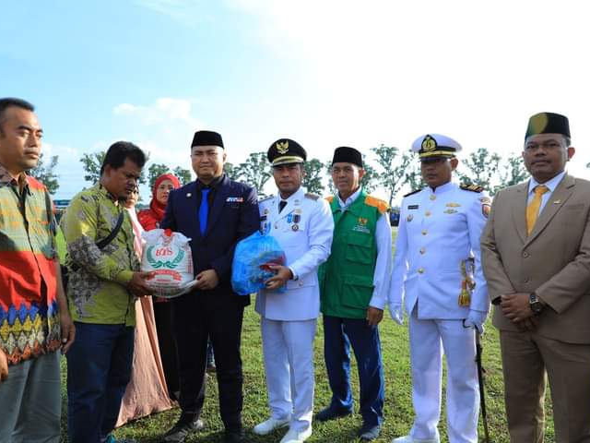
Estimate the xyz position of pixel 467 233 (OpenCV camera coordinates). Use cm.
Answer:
(136, 9, 369)

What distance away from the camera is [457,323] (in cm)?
359

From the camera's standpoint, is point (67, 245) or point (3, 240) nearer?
point (3, 240)

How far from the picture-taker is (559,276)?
292cm

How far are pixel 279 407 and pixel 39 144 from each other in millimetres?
2961

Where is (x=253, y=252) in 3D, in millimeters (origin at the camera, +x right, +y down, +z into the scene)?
(-334, 246, 3658)

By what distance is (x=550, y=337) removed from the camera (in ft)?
9.83

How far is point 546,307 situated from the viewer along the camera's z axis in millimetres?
3015

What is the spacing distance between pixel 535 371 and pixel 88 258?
10.1ft

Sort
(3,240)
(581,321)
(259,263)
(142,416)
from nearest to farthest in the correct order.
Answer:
1. (3,240)
2. (581,321)
3. (259,263)
4. (142,416)

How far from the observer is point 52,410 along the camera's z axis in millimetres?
2607

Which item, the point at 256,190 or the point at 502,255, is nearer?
the point at 502,255

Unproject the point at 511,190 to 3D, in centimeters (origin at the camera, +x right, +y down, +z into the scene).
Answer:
(159, -23, 344)

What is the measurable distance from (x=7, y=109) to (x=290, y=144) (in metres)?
2.26

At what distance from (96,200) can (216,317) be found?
4.46 ft

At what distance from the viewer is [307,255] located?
387 centimetres

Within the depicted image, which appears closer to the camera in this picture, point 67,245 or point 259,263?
point 67,245

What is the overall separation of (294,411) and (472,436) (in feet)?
4.59

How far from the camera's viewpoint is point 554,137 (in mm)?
3082

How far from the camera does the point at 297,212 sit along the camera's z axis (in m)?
4.08

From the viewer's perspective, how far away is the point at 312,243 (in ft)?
13.1

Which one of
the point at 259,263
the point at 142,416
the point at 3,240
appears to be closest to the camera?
the point at 3,240

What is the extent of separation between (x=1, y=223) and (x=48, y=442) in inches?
51.1
